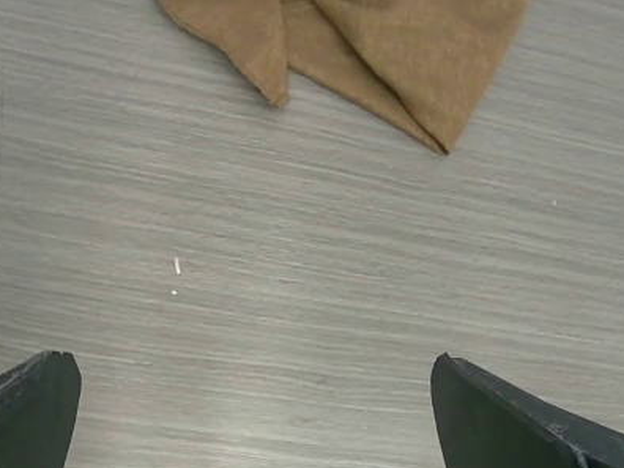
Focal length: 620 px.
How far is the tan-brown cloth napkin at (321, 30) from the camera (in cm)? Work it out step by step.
Actual span: about 24.7 cm
Edge pixels: (188, 30), (516, 30)
Span in pixels = 516 - 188 = 328 px
Distance from the camera = focal length * actual span / span in pixels = 620 * 24.7 / 328 = 46.7 cm
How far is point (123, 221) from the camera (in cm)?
40.1
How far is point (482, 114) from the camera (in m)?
0.477
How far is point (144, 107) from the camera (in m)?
0.419
